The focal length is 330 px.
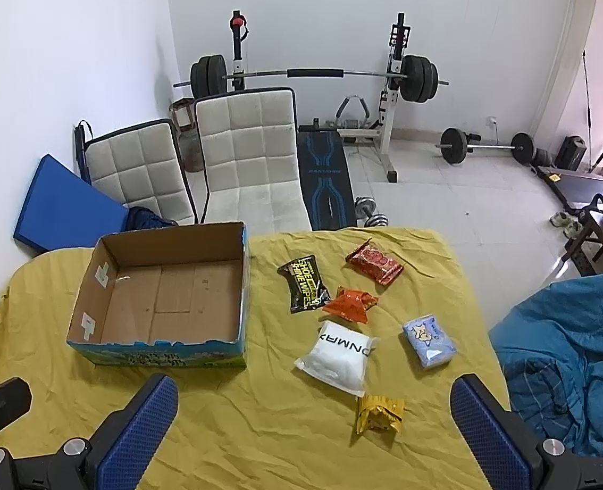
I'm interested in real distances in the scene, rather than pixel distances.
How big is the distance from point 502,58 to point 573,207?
1.30 m

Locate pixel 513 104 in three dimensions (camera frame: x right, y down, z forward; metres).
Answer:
(1.769, -1.265, 2.185)

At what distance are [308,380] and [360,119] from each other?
2.18m

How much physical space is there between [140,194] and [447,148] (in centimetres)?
213.4

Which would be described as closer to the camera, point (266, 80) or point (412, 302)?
point (412, 302)

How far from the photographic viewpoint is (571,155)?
2288mm

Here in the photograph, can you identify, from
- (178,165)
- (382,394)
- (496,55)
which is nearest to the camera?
(382,394)

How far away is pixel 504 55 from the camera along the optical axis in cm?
186.3

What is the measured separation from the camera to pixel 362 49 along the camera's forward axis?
6.351 feet

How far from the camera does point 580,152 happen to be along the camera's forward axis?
222.6 centimetres

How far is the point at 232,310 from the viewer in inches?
24.49

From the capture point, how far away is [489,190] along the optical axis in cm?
212.2

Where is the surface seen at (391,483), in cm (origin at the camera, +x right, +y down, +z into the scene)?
(14.0, 37.2, 40.1)

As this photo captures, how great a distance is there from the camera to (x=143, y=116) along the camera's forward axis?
1.58 meters

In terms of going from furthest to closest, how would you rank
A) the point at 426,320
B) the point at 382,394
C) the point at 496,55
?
1. the point at 496,55
2. the point at 426,320
3. the point at 382,394

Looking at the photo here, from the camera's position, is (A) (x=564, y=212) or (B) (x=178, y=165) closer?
(B) (x=178, y=165)

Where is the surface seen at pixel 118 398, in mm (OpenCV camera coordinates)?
(-346, 273, 491)

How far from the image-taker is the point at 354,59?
1.99m

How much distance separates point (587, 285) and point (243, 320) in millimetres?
1007

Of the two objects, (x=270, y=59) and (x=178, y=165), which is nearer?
(x=178, y=165)

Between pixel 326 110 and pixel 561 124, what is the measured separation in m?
2.22

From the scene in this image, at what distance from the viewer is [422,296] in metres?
0.63

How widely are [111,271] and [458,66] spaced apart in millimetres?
2505
